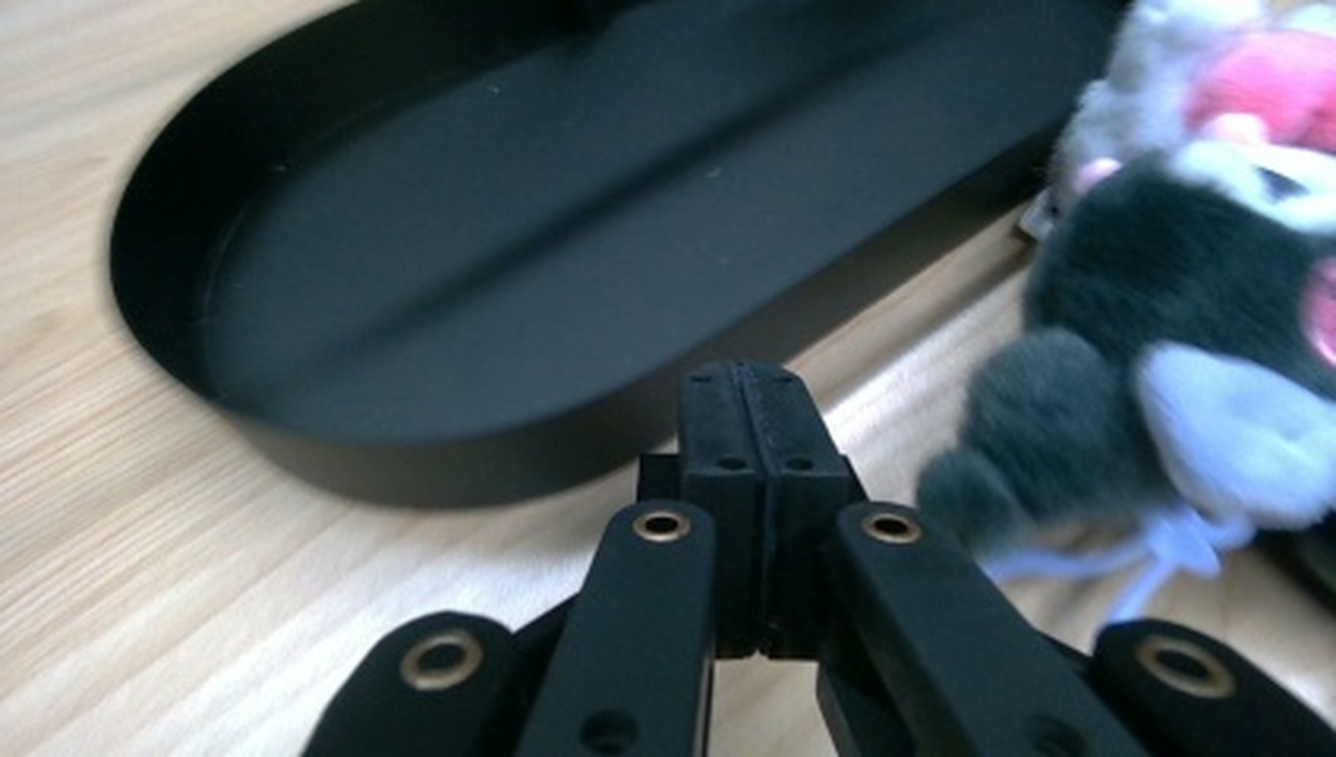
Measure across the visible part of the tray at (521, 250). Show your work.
True size ~ 18.4 cm
Edge pixels: (111, 253), (943, 253)
Size in the image = 943 - 111 = 832 px
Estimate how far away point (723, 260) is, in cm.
16.9
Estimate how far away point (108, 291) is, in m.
0.13
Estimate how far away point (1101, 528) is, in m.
0.13
